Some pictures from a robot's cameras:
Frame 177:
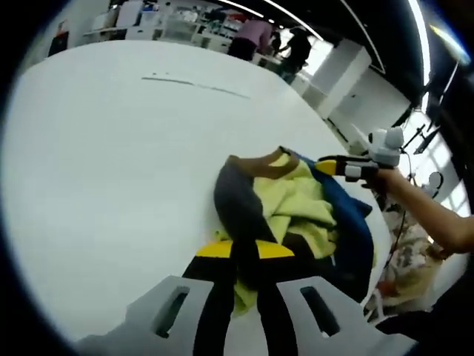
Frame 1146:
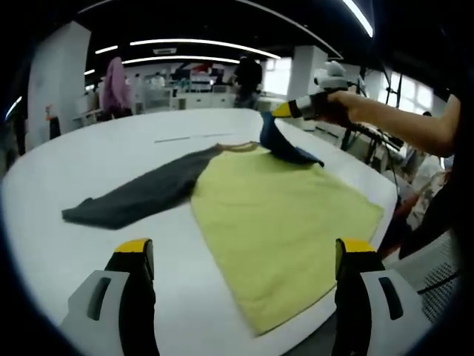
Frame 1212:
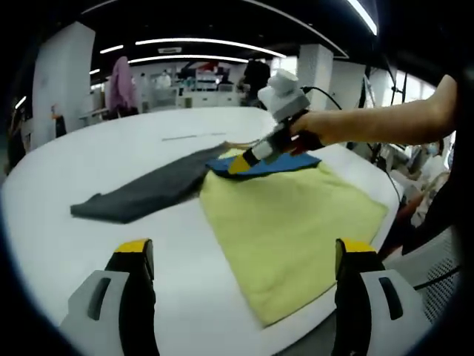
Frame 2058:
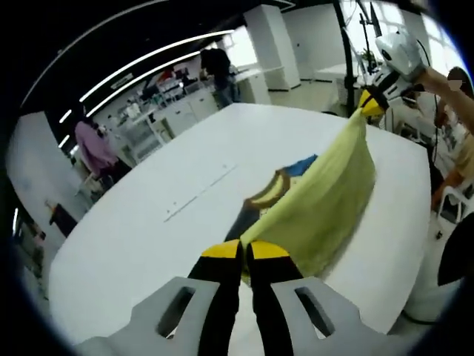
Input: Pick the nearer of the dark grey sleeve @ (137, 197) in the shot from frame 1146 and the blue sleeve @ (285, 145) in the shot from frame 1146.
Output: the dark grey sleeve
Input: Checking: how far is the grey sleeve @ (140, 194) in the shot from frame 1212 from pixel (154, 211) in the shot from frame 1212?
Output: 48 mm
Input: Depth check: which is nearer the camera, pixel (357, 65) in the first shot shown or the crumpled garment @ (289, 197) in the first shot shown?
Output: the crumpled garment @ (289, 197) in the first shot shown
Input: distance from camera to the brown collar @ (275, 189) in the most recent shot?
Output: 371 mm
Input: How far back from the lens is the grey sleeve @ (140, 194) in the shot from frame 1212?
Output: 234 mm
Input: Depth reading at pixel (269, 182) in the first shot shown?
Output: 205 mm
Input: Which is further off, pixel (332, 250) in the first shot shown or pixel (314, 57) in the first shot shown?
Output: pixel (314, 57) in the first shot shown
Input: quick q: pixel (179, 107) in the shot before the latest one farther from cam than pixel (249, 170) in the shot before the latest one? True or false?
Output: true
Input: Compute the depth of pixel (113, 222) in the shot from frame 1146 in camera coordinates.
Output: 176 mm
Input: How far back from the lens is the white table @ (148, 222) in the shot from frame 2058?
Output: 415 mm
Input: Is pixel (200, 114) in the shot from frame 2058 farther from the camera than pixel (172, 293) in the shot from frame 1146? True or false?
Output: true
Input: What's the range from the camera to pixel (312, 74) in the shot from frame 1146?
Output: 3307 mm
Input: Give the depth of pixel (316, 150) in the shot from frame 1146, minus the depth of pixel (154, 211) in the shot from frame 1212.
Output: 339 mm
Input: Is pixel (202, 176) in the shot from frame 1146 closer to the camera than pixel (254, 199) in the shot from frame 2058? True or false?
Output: true
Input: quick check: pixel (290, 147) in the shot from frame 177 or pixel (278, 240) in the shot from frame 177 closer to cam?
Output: pixel (278, 240) in the shot from frame 177
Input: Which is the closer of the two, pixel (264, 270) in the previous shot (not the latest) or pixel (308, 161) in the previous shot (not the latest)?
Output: pixel (264, 270) in the previous shot (not the latest)
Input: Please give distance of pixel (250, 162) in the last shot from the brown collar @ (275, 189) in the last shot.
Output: 147 mm
